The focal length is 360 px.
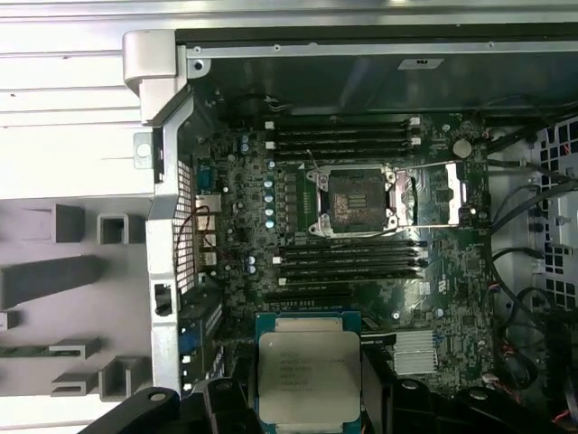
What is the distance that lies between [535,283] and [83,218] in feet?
1.642

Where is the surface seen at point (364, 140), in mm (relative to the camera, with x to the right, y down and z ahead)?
(80, -85, 377)

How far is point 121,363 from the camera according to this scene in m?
0.367

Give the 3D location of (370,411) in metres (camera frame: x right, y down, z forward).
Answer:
(0.029, 0.067, 0.124)

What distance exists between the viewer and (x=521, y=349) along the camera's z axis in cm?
37.3

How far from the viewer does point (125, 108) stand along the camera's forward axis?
0.386 meters

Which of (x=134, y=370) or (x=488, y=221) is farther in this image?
(x=488, y=221)

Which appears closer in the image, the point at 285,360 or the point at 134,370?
the point at 285,360

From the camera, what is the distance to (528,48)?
0.233m

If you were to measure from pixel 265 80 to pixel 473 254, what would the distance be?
0.913ft

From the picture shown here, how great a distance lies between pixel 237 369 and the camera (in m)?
0.126

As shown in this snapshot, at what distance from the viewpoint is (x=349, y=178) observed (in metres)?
0.374

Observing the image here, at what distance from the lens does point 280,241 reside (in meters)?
0.374

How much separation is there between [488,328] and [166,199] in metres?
0.351

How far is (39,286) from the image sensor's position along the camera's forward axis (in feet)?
0.941

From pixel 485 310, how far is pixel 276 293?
22.4 cm

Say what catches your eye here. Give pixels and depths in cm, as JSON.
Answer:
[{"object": "cpu", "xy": [309, 374], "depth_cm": 14.5}, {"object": "black square socket", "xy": [357, 202], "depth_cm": 37.5}]

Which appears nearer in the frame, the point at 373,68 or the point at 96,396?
the point at 373,68
